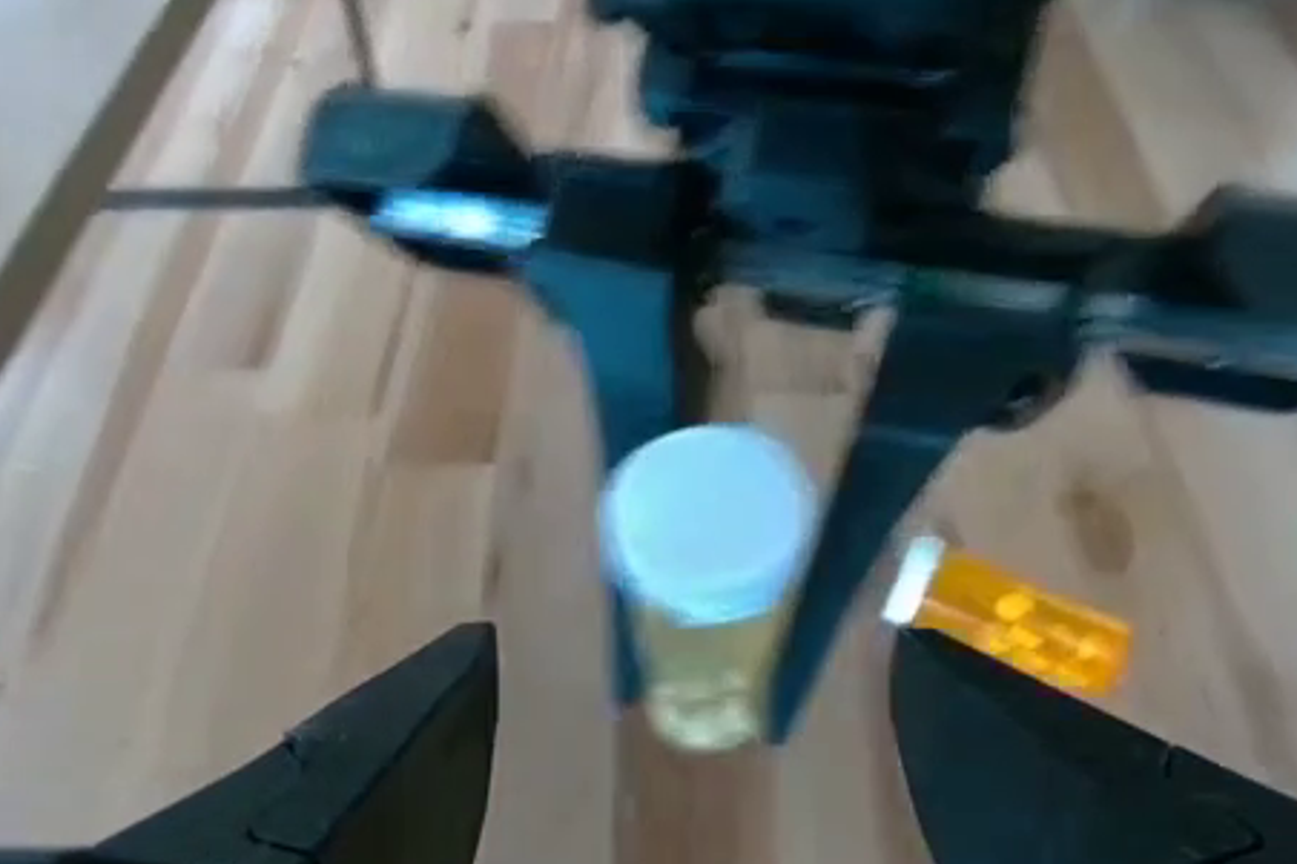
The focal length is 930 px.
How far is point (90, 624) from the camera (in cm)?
29.5
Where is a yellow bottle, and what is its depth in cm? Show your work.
Location: (1060, 641)
Edges: (900, 575), (1124, 665)
Span in pixels = sqrt((1124 - 900)^2 + (665 - 575)^2) = 241 px
Physical span: about 6.6 cm
Distance from the camera = focal length * physical span / span in pixels = 930 * 6.6 / 241 = 25.5 cm
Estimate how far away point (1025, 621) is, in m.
0.27
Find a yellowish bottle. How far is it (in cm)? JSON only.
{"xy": [710, 506], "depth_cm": 11.5}
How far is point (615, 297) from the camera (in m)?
0.15
